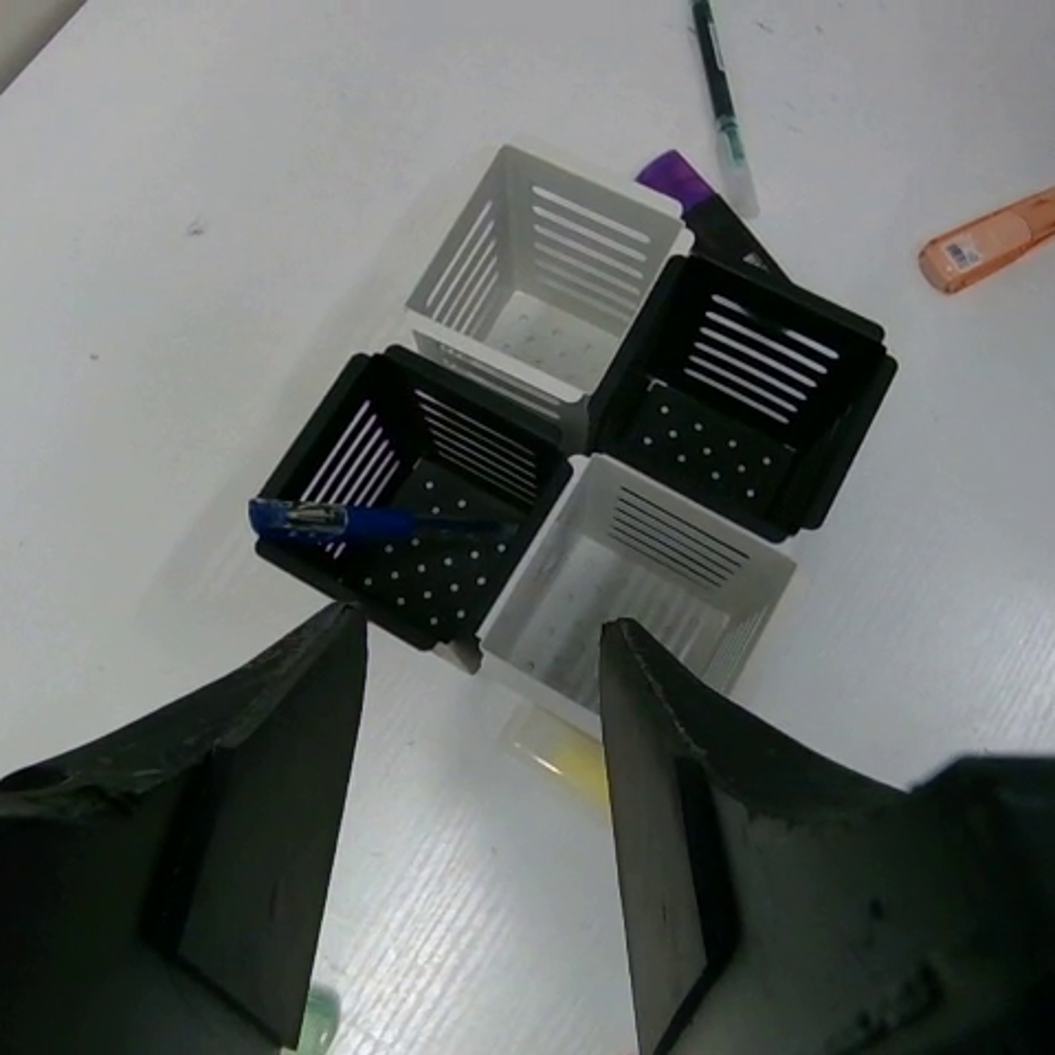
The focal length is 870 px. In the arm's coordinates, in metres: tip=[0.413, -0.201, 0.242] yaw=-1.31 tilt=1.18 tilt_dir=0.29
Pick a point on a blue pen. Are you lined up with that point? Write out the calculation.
Blue pen: at (280, 522)
Going straight down, the gripper lands at: (528, 731)
Gap right in the picture: about -0.076 m
Gap up in the picture: about 0.057 m
Picture right, in the arm's axes = (cos(yaw), sin(yaw)) = (cos(-1.31), sin(-1.31)) = (0.258, -0.966)
Picture up, in the arm's axes = (-sin(yaw), cos(yaw)) = (0.966, 0.258)
Move = gap right * picture right + gap up * picture up = -0.076 * (0.258, -0.966) + 0.057 * (0.966, 0.258) = (0.035, 0.088) m
Goal = tip + move = (0.413, -0.201) + (0.035, 0.088) = (0.448, -0.113) m
Length of the move = sqrt(0.035^2 + 0.088^2) = 0.095 m
Lined up (within 0.02 m)? 0.095 >= 0.02, so no
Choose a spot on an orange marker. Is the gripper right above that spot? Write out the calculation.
Orange marker: at (968, 253)
Going straight down, the gripper lands at: (528, 731)
Gap right in the picture: about 0.205 m
Gap up in the picture: about 0.217 m
Picture right, in the arm's axes = (cos(yaw), sin(yaw)) = (cos(-1.31), sin(-1.31)) = (0.258, -0.966)
Picture up, in the arm's axes = (-sin(yaw), cos(yaw)) = (0.966, 0.258)
Move = gap right * picture right + gap up * picture up = 0.205 * (0.258, -0.966) + 0.217 * (0.966, 0.258) = (0.263, -0.142) m
Goal = tip + move = (0.413, -0.201) + (0.263, -0.142) = (0.676, -0.343) m
Length of the move = sqrt(0.263^2 + (-0.142)^2) = 0.299 m
Lined up (within 0.02 m)? 0.299 >= 0.02, so no
